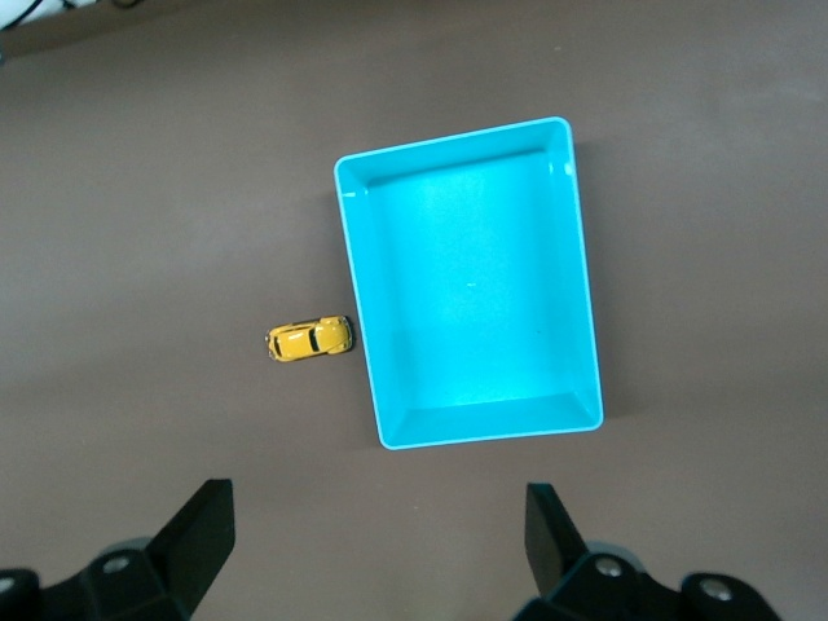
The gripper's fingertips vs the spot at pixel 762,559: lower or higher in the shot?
Higher.
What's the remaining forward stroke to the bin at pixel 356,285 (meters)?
0.379 m.
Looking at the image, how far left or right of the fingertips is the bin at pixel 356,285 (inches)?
Left by 2.0 in.
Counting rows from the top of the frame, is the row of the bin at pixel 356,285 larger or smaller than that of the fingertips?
Smaller.
